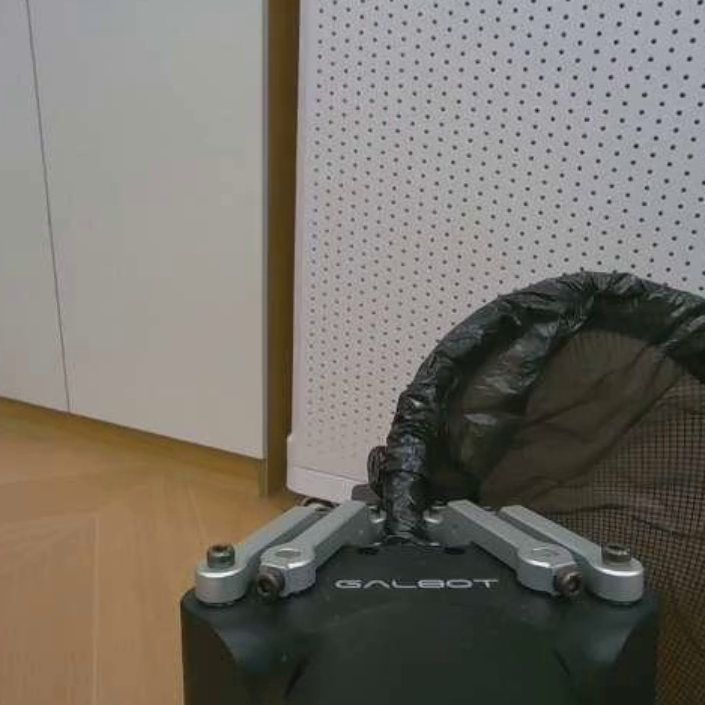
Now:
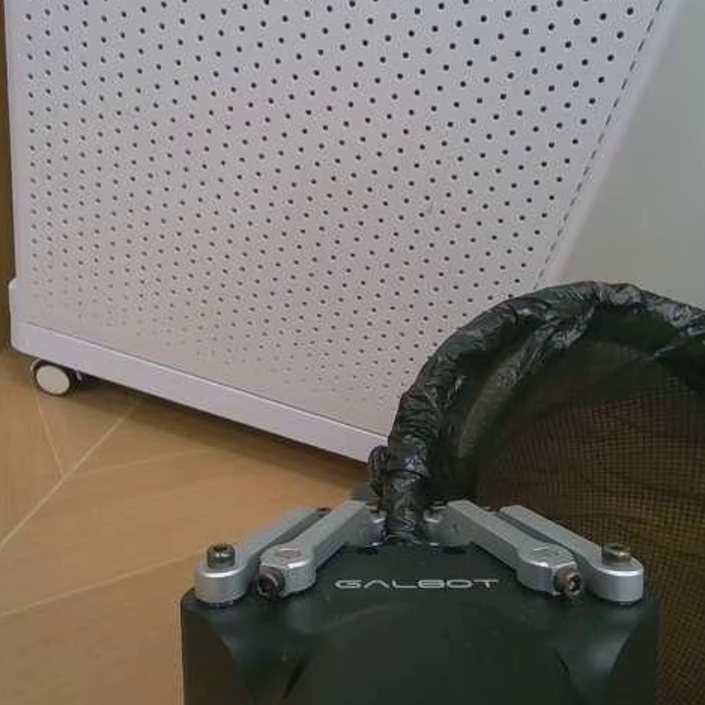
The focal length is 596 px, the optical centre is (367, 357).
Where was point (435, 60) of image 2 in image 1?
[611, 220]
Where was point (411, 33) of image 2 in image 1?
[588, 205]
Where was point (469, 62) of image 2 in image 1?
[639, 216]
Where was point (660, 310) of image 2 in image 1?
moved
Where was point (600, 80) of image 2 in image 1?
out of view
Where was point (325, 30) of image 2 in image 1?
[522, 216]
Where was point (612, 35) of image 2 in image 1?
out of view
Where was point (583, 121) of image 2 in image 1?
out of view
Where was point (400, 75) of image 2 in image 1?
[585, 235]
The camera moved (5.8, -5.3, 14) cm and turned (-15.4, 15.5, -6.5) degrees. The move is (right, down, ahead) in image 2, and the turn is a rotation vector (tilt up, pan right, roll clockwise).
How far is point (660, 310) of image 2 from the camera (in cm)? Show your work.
Match in image 1: it moved, so can't triangulate
Depth by eye ≈ 23.8 cm
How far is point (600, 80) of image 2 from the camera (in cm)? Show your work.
Match in image 1: out of view, so can't triangulate
Depth by eye ≈ 46.5 cm
